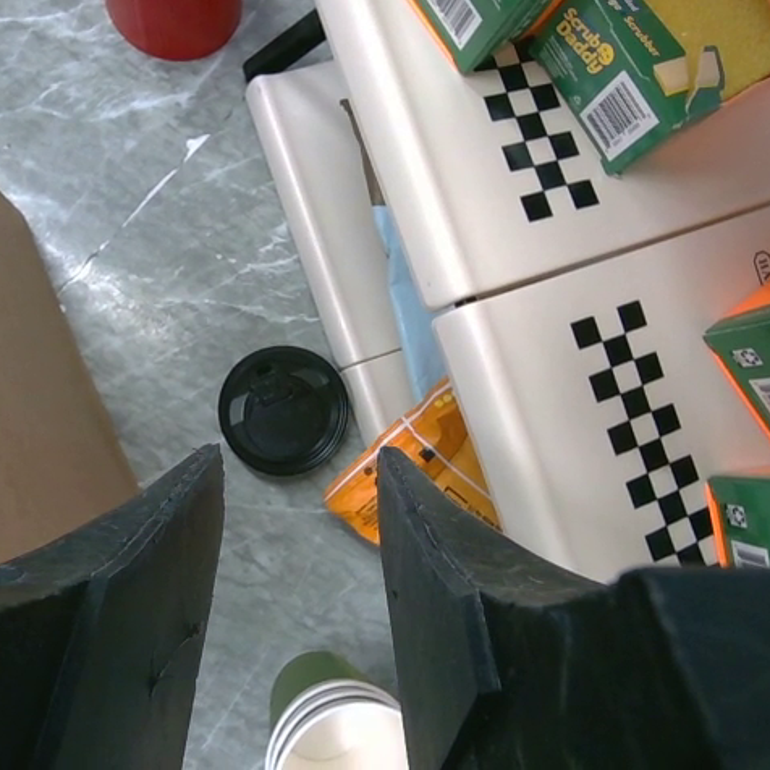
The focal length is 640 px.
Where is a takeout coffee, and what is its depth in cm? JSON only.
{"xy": [285, 411], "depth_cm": 45.8}
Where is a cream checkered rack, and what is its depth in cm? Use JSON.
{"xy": [554, 317], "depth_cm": 27.6}
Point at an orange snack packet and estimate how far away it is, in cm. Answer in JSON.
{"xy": [444, 435], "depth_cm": 42.3}
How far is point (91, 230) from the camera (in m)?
0.472
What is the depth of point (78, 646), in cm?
6.3
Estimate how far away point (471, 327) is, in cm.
26.9
